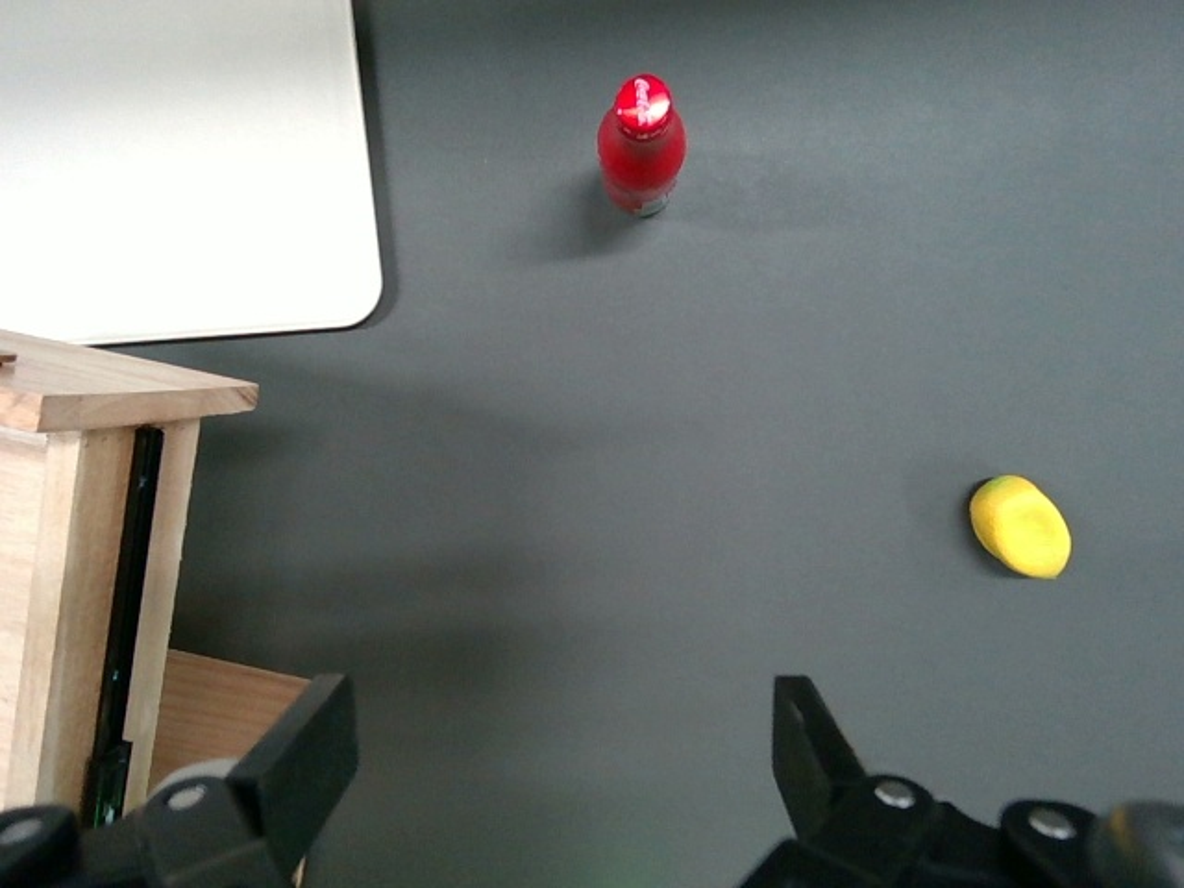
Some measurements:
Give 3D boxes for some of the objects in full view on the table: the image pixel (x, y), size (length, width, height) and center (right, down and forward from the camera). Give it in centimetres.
1. red bottle: [642, 137]; [4.6, 4.6, 18.0]; [2.9, -16.9, 43.5] cm
2. yellow lemon: [1012, 518]; [7.9, 5.5, 4.3]; [31.7, 6.1, 53.2] cm

